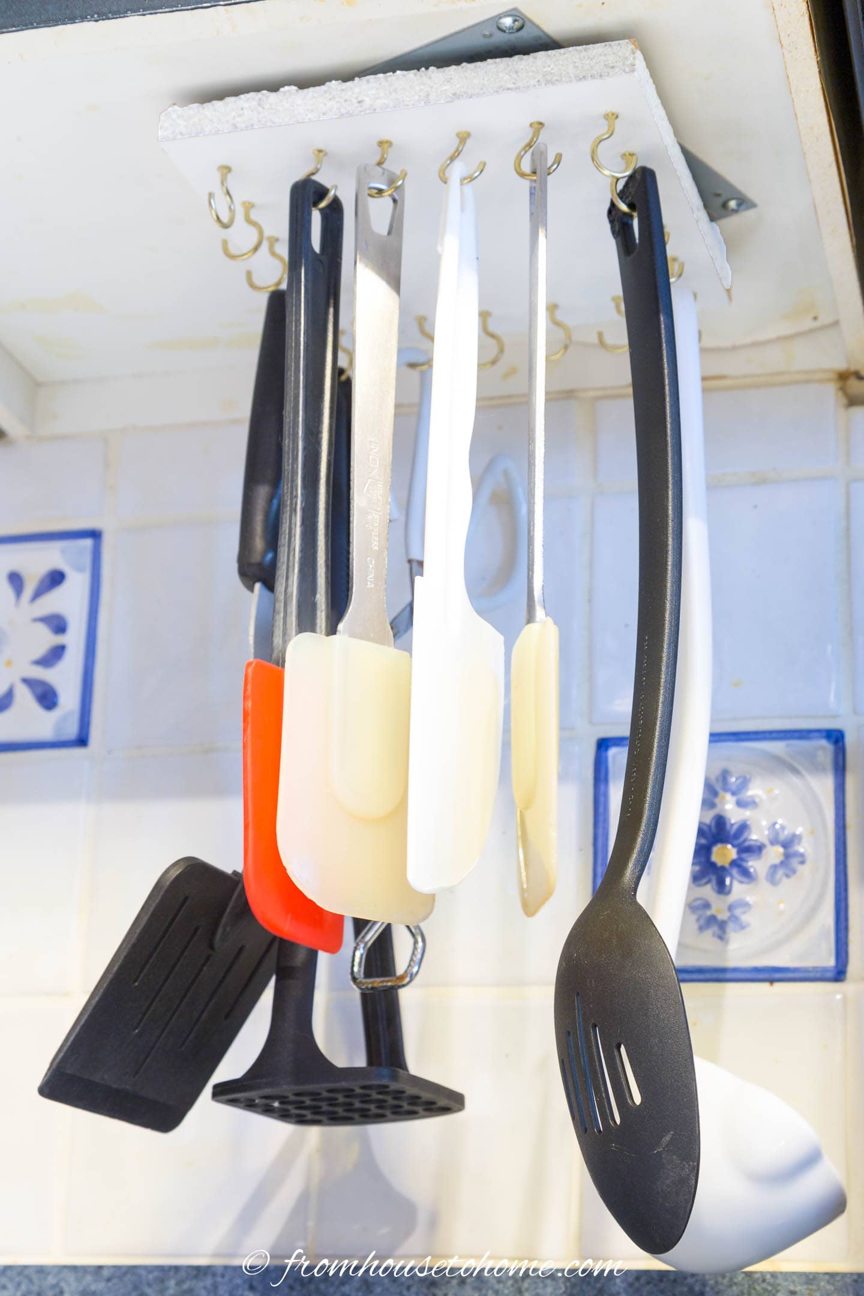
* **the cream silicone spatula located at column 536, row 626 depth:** 66.6 centimeters
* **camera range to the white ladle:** 70.0 centimeters
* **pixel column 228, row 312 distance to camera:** 86.2 centimeters
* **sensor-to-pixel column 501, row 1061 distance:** 80.2 centimeters
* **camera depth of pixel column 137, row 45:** 69.2 centimeters
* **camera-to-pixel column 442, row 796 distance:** 64.7 centimeters
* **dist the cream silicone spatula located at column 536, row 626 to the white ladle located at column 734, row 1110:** 17.1 centimeters
